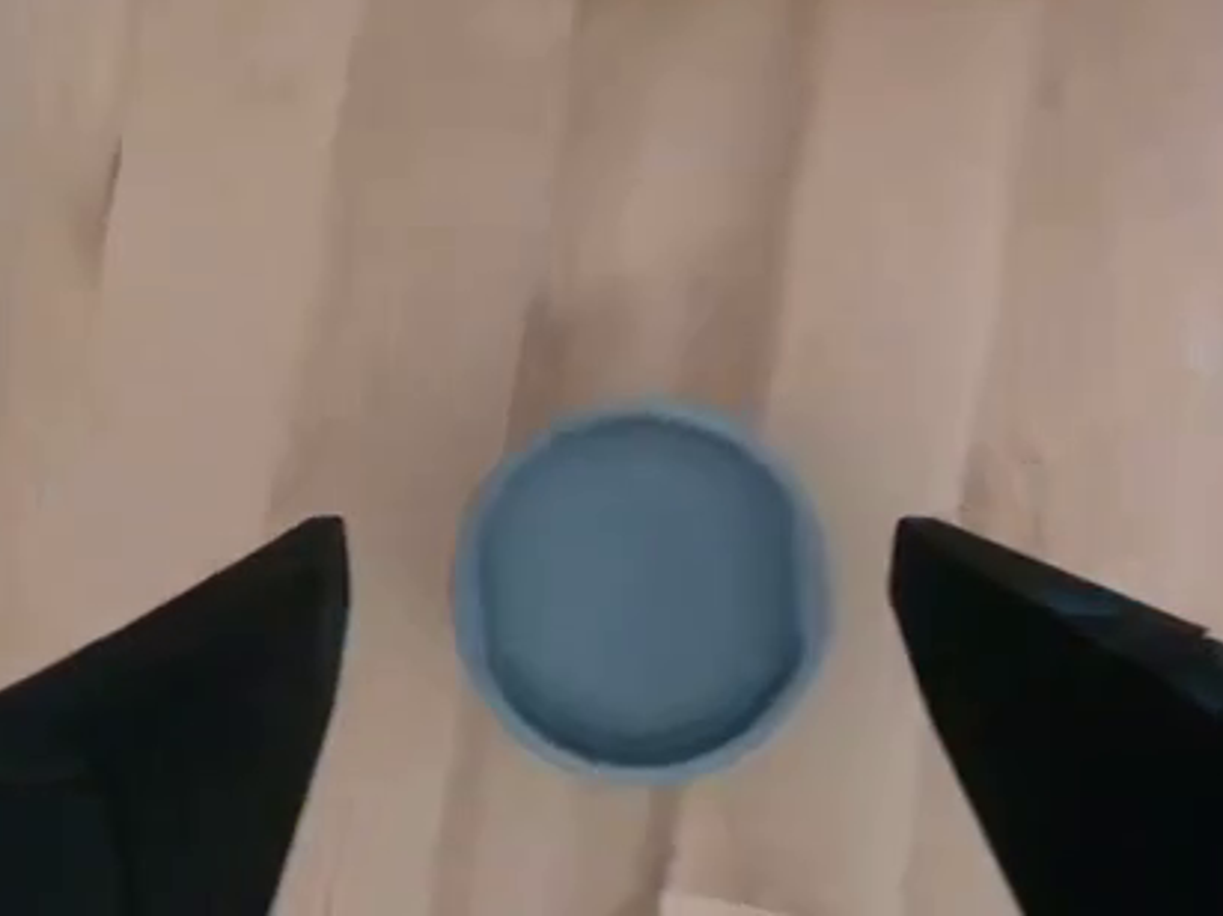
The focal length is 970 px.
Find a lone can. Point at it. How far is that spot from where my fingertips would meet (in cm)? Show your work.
Where the fingertips would meet: pixel (637, 552), depth ~ 10.9 cm
Lone can: pixel (638, 584), depth ~ 15.8 cm
Ahead = object depth - fingertip depth = 15.8 - 10.9 = 4.9 cm
Right of the fingertips ~ 0.5 cm
Down from the fingertips ~ 1.4 cm
Total distance = sqrt(ahead**2 + right**2 + down**2) = sqrt(4.9**2 + 0.5**2 + 1.4**2) = 5.1 cm
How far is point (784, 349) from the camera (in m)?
0.189
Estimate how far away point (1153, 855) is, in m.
0.068
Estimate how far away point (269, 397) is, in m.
0.195
